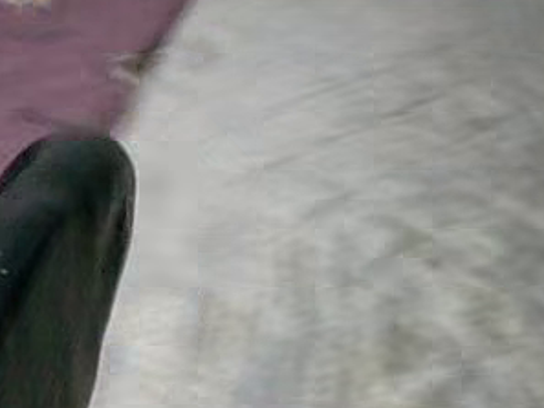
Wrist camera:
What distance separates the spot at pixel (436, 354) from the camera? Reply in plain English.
Relative to the camera, the spot at pixel (436, 354) sits at a depth of 60.5cm.

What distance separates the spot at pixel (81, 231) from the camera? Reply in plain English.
Relative to the camera, the spot at pixel (81, 231) sits at a depth of 8.2cm.

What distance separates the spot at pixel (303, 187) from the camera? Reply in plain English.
Relative to the camera, the spot at pixel (303, 187) sits at a depth of 79.5cm.

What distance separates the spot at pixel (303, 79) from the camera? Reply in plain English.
Relative to the camera, the spot at pixel (303, 79) sits at a depth of 99.6cm.

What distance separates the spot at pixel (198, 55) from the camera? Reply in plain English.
Relative to the camera, the spot at pixel (198, 55) sits at a depth of 105.5cm.

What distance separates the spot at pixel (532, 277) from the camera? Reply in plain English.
Relative to the camera, the spot at pixel (532, 277) sits at a depth of 67.7cm.

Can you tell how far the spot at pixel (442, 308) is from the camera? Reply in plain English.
The picture puts the spot at pixel (442, 308) at a depth of 64.6cm.

